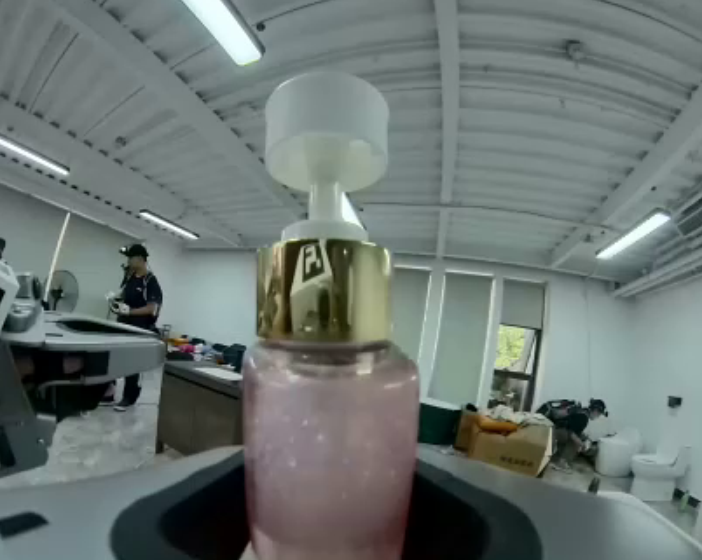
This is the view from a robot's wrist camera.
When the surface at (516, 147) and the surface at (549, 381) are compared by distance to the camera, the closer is the surface at (516, 147).
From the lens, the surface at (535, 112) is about 1.53 m away.
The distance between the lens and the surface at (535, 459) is 1.97 m.
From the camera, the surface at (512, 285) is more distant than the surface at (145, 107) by 1.93 m.
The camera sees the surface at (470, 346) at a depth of 3.62 m.
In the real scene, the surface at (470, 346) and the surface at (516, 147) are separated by 2.70 m, point to point.
